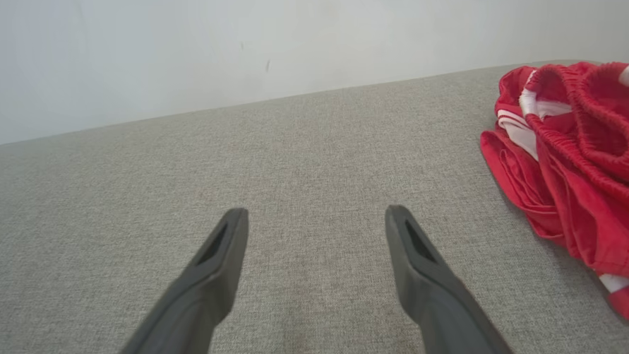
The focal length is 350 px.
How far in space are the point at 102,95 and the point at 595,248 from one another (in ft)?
2.276

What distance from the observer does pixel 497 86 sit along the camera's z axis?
0.344 metres

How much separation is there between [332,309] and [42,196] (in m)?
0.279

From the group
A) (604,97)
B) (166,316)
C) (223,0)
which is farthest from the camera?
(223,0)

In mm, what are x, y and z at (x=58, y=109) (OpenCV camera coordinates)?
(-454, -120, 620)

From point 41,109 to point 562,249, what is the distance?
0.780m

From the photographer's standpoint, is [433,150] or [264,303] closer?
[264,303]

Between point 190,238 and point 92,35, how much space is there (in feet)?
1.628

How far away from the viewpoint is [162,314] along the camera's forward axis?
0.230 ft

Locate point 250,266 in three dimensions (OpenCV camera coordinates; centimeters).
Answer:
(-3.7, 5.2, 20.4)

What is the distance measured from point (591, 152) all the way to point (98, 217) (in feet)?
1.043

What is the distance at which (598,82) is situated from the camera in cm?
16.5

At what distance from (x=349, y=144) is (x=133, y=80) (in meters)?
0.468

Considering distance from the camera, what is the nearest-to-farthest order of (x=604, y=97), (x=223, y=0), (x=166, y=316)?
1. (x=166, y=316)
2. (x=604, y=97)
3. (x=223, y=0)

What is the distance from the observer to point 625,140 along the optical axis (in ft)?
0.494

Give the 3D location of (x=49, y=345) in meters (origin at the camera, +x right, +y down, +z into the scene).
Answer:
(-0.146, 0.093, 0.188)

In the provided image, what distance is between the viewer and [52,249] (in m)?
0.244

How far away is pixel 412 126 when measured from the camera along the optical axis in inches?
11.74

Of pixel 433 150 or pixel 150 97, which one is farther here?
pixel 150 97

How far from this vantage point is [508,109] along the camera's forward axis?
0.247 m

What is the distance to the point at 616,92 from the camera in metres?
0.161

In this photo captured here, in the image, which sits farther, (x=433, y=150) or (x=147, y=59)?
(x=147, y=59)

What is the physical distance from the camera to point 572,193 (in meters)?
0.161
